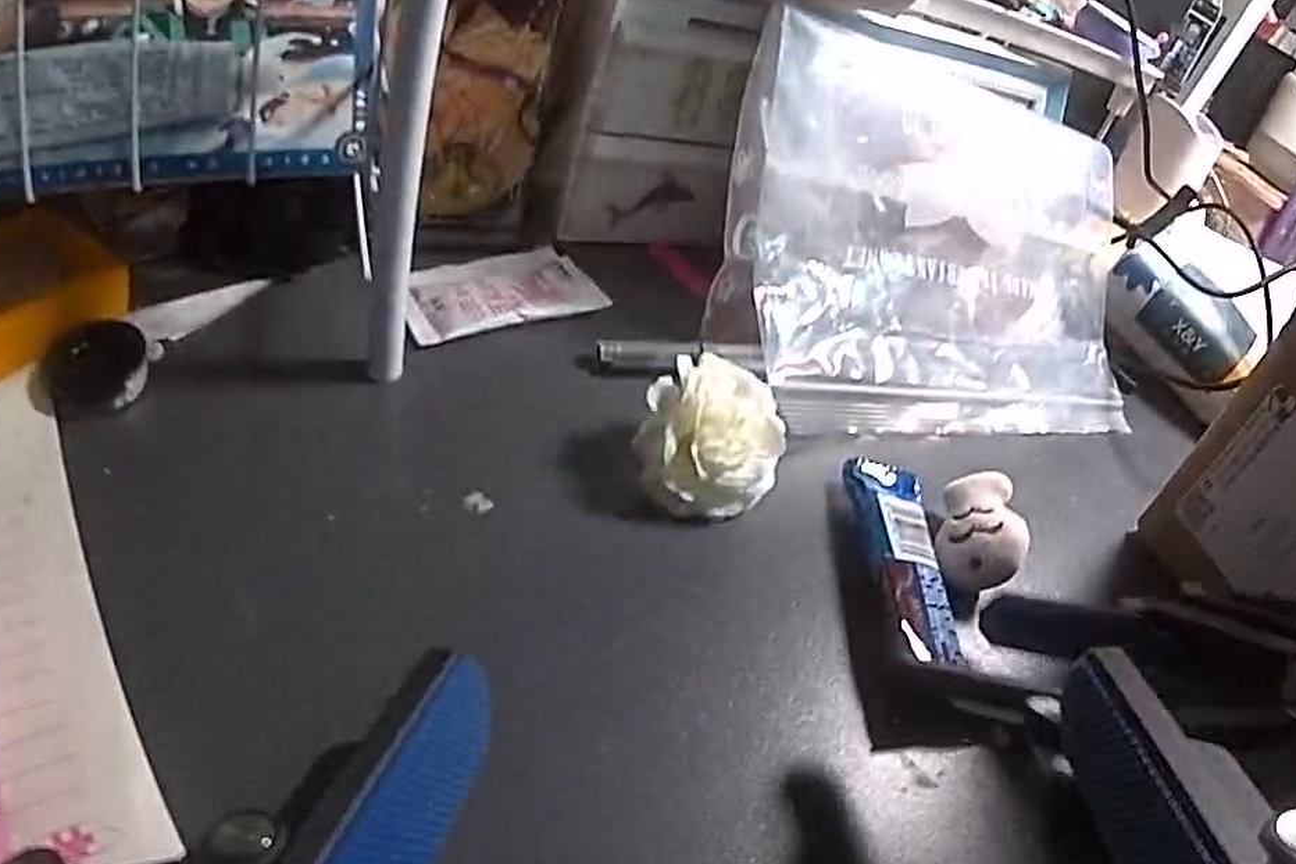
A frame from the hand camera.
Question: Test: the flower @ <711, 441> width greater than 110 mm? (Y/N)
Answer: N

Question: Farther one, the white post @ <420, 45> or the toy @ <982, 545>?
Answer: The toy

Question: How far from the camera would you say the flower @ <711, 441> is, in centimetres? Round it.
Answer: Approximately 27 cm

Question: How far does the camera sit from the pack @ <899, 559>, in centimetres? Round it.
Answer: Approximately 27 cm

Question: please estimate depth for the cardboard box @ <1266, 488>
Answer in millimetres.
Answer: Approximately 293 mm

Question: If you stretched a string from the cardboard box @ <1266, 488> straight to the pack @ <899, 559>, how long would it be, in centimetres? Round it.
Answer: Approximately 15 cm

